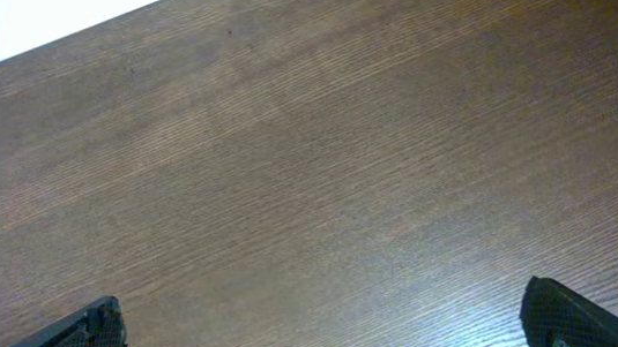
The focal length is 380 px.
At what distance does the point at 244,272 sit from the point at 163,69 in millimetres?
197

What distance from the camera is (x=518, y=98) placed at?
0.35 metres

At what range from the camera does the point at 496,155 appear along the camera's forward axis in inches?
13.31

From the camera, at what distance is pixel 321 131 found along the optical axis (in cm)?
33.6

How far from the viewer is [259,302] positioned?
310mm

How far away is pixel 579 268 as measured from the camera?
1.061 feet

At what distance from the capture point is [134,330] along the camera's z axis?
0.993ft

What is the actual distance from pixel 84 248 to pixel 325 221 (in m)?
0.21

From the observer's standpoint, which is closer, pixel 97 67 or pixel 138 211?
pixel 138 211

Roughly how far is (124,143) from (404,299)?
278 mm

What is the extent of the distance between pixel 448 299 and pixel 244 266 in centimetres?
17.5

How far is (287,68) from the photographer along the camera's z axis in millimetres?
345

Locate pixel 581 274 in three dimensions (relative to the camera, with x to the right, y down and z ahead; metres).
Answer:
(0.236, 0.088, 0.322)

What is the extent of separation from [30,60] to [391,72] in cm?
33.1

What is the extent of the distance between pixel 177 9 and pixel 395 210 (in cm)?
27.4

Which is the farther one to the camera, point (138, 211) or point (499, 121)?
point (499, 121)

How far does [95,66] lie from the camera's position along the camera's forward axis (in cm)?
34.0

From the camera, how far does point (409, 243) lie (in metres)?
0.32

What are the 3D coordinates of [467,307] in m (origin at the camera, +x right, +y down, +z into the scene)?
(0.134, 0.113, 0.314)

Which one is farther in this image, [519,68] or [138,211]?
[519,68]

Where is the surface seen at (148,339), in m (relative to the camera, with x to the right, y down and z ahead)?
(-0.132, 0.137, 0.302)
